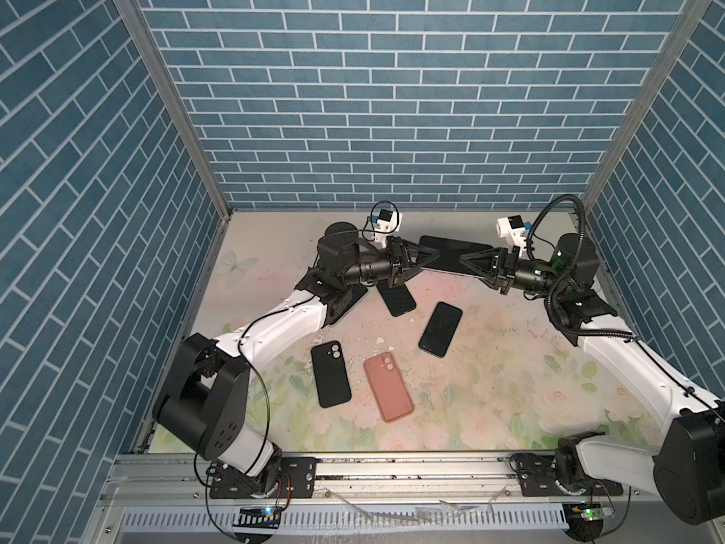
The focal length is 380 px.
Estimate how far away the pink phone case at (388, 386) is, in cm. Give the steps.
Real size: about 15.1 cm
Edges: (376, 355), (400, 418)
Size in the image = sqrt((400 - 376)^2 + (418 - 355)^2) = 67 px
Distance = focal length * real size / size in the image = 380 * 15.1 / 67 = 85.6 cm
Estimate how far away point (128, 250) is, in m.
0.808
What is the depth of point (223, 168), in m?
1.140
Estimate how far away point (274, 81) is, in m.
0.938
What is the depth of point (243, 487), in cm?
68.8
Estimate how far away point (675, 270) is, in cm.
87.5
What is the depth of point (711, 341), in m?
0.775
